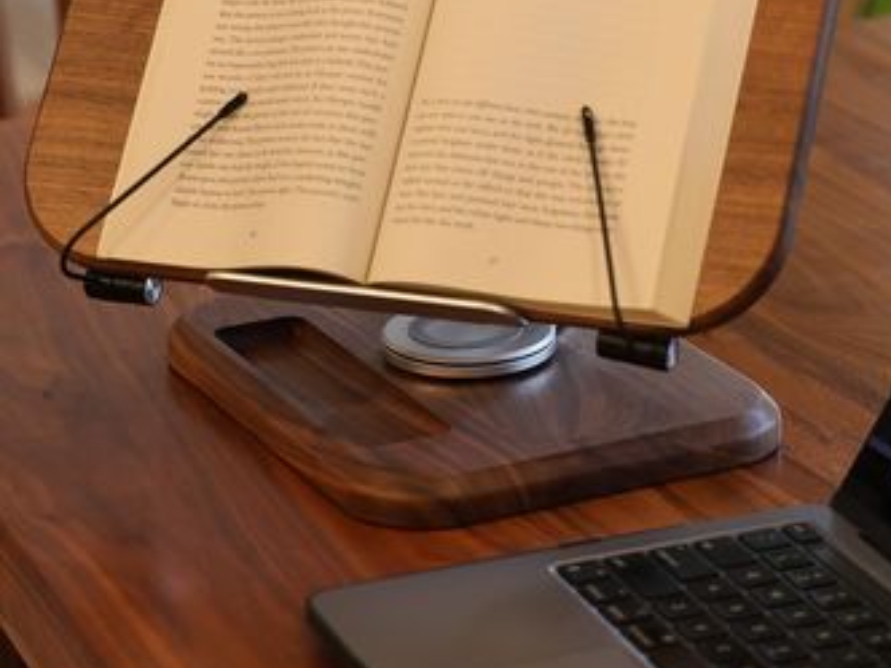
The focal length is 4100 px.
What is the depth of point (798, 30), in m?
1.651
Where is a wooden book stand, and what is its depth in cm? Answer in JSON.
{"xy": [334, 325], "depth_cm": 177.9}
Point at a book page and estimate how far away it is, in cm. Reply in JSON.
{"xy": [567, 36], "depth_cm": 166.9}
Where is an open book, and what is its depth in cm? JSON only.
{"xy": [452, 54], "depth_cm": 167.8}
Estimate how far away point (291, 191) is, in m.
1.686
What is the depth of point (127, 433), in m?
1.712
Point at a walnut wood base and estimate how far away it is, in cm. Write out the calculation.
Pixel: (465, 419)
Endpoints: (170, 360), (776, 446)
Span in pixels = √((776 - 170)² + (446 - 360)²) = 612 px
True span ≈ 25.2 cm
Depth = focal length × true span / span in pixels = 4100 × 25.2 / 612 = 168.8 cm
